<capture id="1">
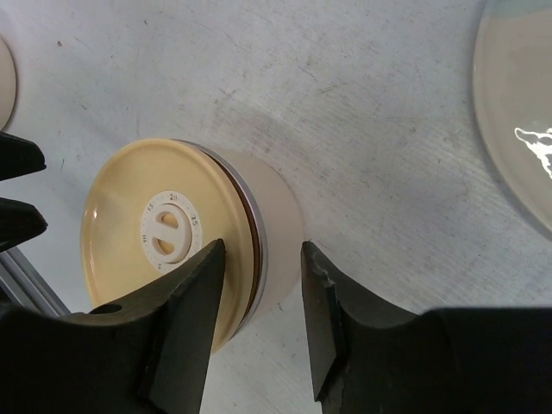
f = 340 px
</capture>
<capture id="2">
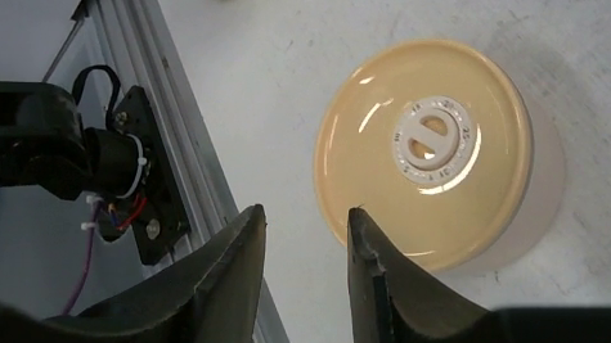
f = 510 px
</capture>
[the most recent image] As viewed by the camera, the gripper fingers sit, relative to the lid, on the left.
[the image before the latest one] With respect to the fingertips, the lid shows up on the left side of the frame.
